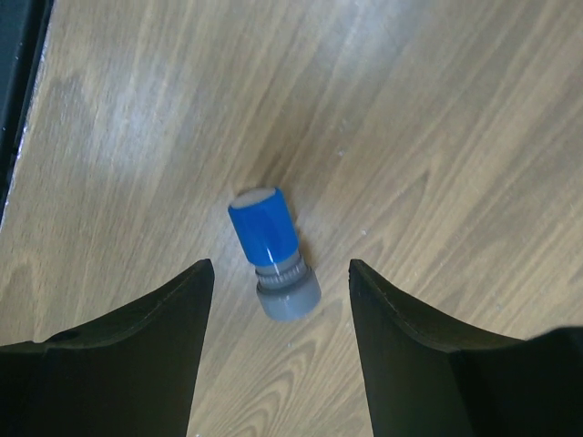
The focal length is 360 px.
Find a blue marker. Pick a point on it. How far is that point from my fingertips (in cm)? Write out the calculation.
Where the fingertips would meet: at (279, 267), depth ≈ 14.9 cm
Blue marker: at (288, 287), depth ≈ 17.7 cm
Forward = object depth − fingertip depth = 17.7 − 14.9 = 2.8 cm
Right of the fingertips ≈ 0.3 cm
Down from the fingertips ≈ 1.3 cm
Total distance = √(forward² + right² + down²) = √(2.8² + 0.3² + 1.3²) = 3.1 cm
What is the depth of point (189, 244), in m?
0.196
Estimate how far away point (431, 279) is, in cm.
21.7
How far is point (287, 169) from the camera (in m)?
0.181
